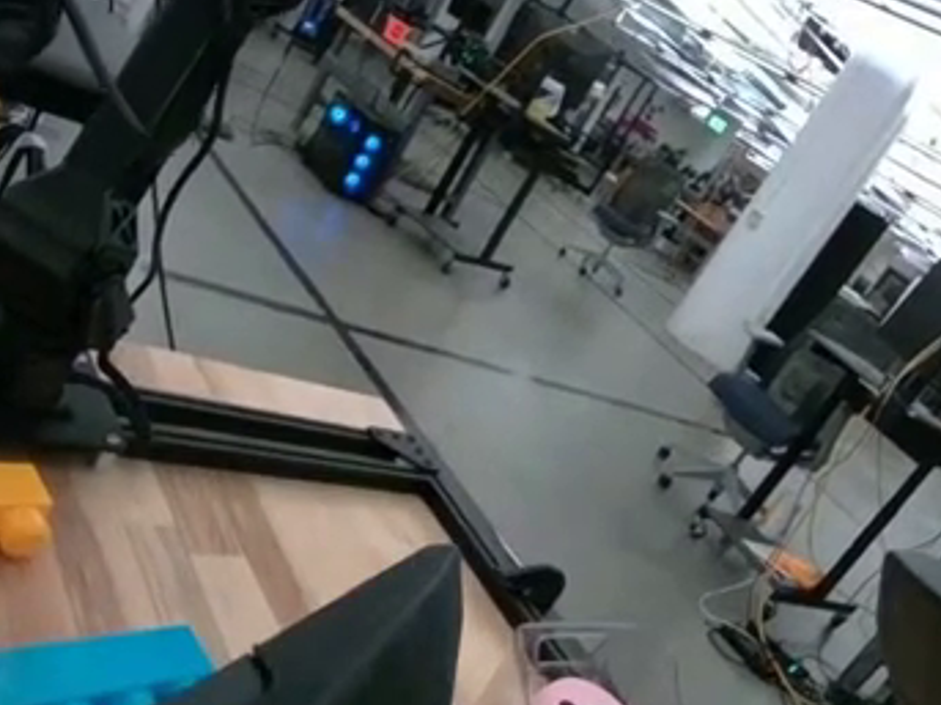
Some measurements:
**Question:** If the end effector travels 50 centimeters straight along where it's pointed, does it stop short of the long blue brick seen at (15, 678)? Write 1 for yes and 0 for no.
**Answer:** 0

**Question:** For alignment with the long blue brick seen at (15, 678), is a rightward move of the end effector required? Write 1 for yes and 0 for no.
**Answer:** 0

**Question:** Should the arm shift up or down, in the image from its camera, to be aimed at the long blue brick seen at (15, 678)?
**Answer:** down

